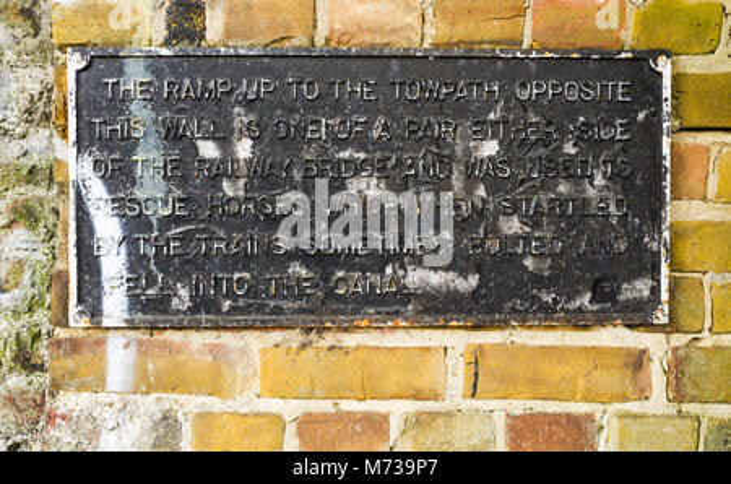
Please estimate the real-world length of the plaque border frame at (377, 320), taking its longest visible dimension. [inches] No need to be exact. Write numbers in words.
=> Twenty-six inches.
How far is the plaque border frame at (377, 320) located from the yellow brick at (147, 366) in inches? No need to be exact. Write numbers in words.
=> Ten inches.
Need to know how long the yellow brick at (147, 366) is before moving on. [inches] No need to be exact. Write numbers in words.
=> Nine inches.
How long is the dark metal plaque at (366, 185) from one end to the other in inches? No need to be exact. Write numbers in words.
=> Twenty-six inches.
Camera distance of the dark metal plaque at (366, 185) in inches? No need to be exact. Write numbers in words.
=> Thirty-four inches.
